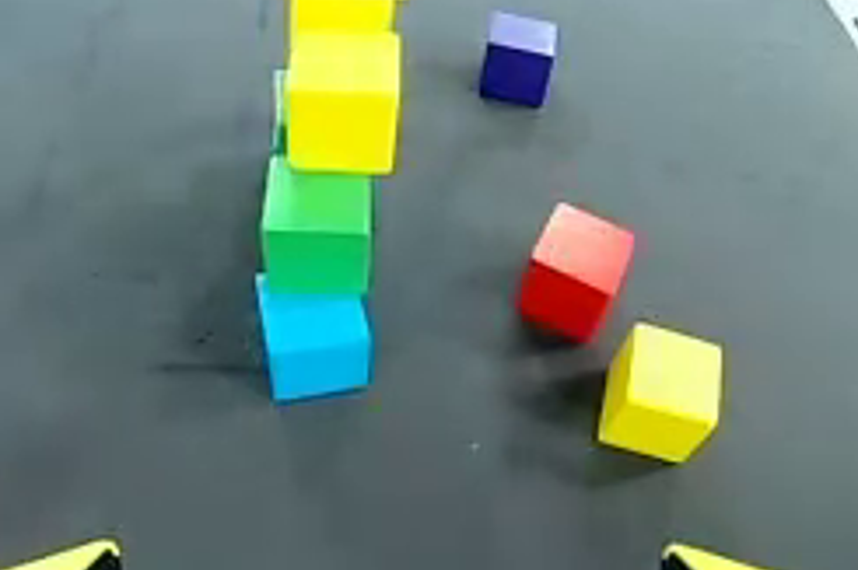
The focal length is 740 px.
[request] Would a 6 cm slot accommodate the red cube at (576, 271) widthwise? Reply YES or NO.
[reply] YES
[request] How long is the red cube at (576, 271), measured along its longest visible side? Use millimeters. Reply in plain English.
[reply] The longest visible dimension of the red cube at (576, 271) is 43 mm.
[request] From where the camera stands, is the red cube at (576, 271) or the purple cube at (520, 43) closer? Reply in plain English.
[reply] Between the purple cube at (520, 43) and the red cube at (576, 271), the nearer to the camera turns out to be the red cube.
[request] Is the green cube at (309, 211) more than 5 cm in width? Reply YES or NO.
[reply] NO
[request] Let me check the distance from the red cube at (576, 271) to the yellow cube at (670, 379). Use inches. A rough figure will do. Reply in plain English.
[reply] Taking depth into account, the red cube at (576, 271) and the yellow cube at (670, 379) are 2 in apart.
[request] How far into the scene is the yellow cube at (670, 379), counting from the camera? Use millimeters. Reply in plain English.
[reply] The yellow cube at (670, 379) lies at roughly 213 mm from the camera.
